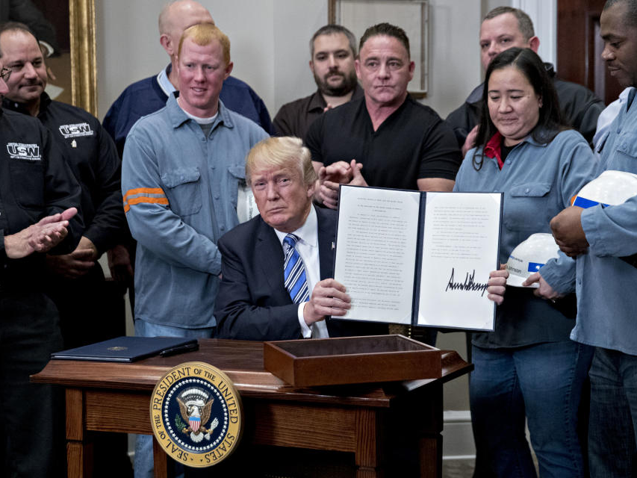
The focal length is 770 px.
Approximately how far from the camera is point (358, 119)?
3167 mm

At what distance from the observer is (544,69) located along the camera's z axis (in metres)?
2.51

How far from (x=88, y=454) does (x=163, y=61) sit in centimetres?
276

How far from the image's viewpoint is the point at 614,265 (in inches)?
79.2

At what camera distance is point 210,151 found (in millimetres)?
3024

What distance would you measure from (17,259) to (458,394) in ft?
8.25

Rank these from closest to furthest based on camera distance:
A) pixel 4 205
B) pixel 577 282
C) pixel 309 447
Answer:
1. pixel 309 447
2. pixel 577 282
3. pixel 4 205

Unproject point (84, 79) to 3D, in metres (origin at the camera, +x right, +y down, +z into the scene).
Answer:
(-1.23, -0.84, 4.10)

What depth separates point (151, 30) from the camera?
14.1ft

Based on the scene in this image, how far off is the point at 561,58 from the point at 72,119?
101 inches

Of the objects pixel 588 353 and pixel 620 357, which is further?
pixel 588 353

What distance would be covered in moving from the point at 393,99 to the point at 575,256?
3.99ft

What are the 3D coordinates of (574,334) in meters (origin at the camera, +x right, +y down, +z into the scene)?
(0.71, 0.26, 2.12)

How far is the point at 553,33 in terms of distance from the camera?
13.8 feet

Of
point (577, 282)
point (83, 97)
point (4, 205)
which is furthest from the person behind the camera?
point (83, 97)

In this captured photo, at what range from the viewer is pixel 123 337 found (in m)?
2.39

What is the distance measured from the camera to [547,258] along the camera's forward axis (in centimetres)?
235

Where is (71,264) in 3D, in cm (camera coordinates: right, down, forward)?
(-101, 11, 318)

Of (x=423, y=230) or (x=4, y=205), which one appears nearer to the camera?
(x=423, y=230)

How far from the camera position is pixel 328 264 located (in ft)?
8.00

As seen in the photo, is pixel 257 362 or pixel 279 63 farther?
pixel 279 63

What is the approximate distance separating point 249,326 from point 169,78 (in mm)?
1842

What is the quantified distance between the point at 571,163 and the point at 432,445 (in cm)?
101
